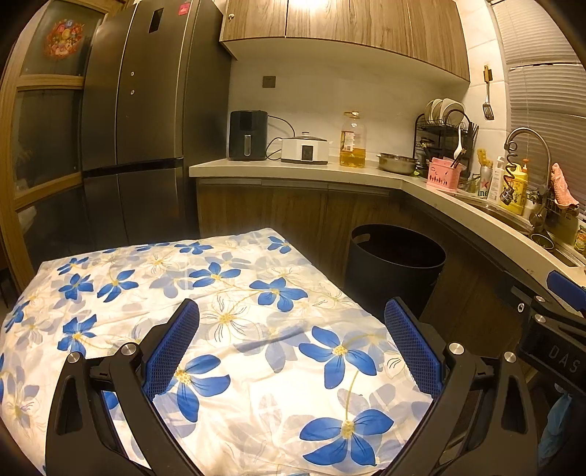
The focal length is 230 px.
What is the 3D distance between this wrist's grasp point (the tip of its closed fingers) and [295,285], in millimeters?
300

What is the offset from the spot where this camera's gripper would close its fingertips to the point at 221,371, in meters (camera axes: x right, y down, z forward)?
(-0.085, 0.126, 0.103)

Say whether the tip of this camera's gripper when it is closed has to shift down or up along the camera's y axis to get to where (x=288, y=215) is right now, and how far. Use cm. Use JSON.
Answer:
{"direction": "up", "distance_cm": 14.3}

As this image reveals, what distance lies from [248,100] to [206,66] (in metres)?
0.47

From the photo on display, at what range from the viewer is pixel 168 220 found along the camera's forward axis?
0.91 m

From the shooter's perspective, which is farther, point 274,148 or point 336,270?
point 274,148

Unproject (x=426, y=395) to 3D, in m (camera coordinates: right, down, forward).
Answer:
(0.173, 0.201, 0.200)

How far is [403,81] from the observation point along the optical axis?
1168mm

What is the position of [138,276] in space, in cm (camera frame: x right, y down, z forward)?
(-31.0, 7.6, 37.9)

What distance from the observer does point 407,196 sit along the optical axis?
2.969ft

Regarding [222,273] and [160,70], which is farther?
[160,70]

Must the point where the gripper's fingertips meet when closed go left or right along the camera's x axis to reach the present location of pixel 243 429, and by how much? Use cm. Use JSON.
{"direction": "left", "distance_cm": 4.9}

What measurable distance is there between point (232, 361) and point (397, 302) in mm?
232

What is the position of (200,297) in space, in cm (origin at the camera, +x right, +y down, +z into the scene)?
(-15.2, 9.7, 35.2)

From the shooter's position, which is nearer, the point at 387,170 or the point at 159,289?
the point at 159,289

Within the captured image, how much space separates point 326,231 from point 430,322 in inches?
24.12

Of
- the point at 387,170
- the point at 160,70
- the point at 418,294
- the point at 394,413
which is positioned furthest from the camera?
the point at 387,170

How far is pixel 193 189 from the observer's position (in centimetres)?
100.4

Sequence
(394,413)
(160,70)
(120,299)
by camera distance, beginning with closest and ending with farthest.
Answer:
1. (394,413)
2. (120,299)
3. (160,70)

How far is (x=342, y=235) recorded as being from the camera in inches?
41.49

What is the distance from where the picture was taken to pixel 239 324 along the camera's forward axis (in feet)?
1.01

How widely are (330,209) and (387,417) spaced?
89.3cm

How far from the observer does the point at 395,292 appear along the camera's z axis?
37.9 centimetres

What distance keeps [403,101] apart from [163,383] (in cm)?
176.8

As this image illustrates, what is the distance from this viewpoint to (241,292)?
375 millimetres

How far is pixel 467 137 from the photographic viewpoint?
933 mm

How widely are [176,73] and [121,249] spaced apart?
2.383 feet
